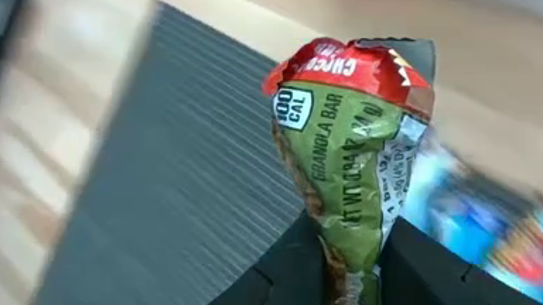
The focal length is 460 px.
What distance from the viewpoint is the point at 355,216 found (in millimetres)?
79

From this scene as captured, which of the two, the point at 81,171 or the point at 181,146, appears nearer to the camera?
the point at 181,146

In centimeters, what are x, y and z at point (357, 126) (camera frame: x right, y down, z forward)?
(1.4, -0.4, 7.4)

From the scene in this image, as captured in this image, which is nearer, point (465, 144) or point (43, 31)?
point (465, 144)

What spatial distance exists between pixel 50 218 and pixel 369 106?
480 mm

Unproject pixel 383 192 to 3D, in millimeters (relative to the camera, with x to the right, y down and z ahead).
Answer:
(20, 7, 79)

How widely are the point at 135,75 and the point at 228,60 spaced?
0.108 meters

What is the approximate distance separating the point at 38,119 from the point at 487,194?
1.490ft

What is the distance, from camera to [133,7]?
44.1 cm

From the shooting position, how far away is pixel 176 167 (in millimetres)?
393

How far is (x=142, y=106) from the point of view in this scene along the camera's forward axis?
1.383 ft

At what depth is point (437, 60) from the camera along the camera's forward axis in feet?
0.912

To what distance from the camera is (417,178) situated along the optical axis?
249mm

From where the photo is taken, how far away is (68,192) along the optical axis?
470mm

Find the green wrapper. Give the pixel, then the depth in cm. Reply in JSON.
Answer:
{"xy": [348, 171], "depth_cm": 7.7}

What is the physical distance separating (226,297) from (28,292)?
0.506 m

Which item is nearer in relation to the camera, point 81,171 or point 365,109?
point 365,109

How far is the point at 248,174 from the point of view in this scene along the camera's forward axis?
350 millimetres
